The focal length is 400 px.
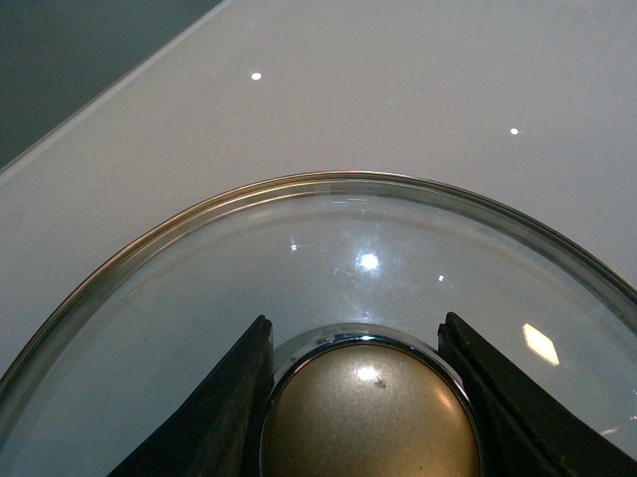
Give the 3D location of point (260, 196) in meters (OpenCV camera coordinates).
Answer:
(-0.026, -0.022, 0.183)

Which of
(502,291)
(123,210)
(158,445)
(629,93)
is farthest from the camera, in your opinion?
(629,93)

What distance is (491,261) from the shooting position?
0.17m

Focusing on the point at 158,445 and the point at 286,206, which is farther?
the point at 286,206

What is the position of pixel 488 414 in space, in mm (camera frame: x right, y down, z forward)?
(31, 31, 72)

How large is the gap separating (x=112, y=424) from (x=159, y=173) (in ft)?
0.42

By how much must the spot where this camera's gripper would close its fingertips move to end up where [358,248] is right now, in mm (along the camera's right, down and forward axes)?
(10, -19, 78)

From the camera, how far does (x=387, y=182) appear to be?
0.19m

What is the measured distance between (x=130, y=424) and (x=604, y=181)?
0.779ft

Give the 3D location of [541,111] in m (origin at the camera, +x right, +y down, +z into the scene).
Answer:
(0.133, -0.079, 0.233)

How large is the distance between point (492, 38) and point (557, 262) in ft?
0.66

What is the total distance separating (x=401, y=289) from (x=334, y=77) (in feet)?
0.54

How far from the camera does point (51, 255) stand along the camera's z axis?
0.19 metres

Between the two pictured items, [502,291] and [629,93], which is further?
[629,93]

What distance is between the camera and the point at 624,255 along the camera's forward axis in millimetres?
167

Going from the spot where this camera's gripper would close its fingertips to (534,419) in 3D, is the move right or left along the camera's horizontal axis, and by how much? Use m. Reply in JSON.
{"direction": "right", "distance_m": 0.027}

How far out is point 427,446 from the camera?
7.1 centimetres

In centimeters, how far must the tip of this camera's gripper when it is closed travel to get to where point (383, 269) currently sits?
7.6

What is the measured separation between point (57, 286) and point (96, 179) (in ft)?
0.23

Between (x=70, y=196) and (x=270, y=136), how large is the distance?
113 millimetres

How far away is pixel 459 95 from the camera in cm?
24.6

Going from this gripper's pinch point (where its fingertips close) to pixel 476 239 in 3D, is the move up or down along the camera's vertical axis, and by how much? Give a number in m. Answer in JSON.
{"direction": "up", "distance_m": 0.023}

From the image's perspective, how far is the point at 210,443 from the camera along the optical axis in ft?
0.20

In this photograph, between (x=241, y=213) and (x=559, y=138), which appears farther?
(x=559, y=138)

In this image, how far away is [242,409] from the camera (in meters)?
0.07

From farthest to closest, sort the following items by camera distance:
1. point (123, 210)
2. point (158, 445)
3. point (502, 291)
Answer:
1. point (123, 210)
2. point (502, 291)
3. point (158, 445)

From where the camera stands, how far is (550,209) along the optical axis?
0.18 meters
